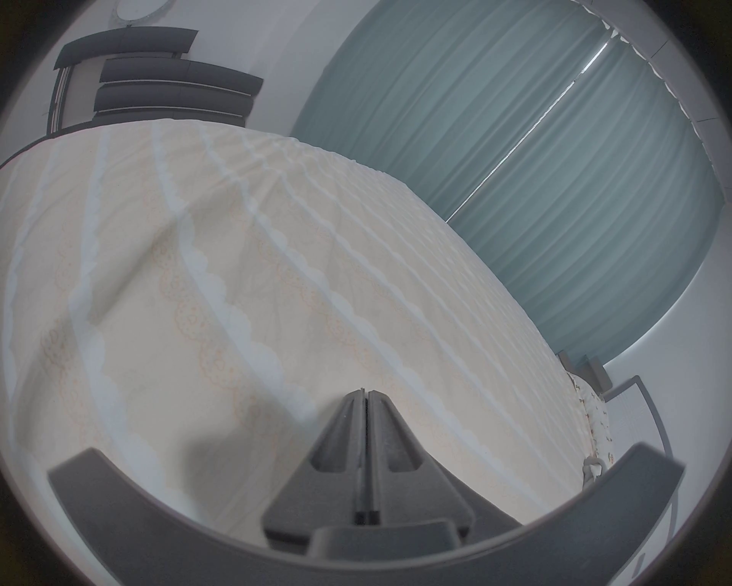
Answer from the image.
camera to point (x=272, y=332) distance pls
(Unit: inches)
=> 4.4 in
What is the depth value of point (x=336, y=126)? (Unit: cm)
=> 136.5 cm
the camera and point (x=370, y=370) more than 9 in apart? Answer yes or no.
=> No
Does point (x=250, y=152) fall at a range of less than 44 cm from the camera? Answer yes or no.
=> Yes
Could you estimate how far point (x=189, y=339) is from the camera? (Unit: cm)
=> 8.0 cm
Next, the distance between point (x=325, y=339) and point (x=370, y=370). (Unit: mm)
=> 39 mm
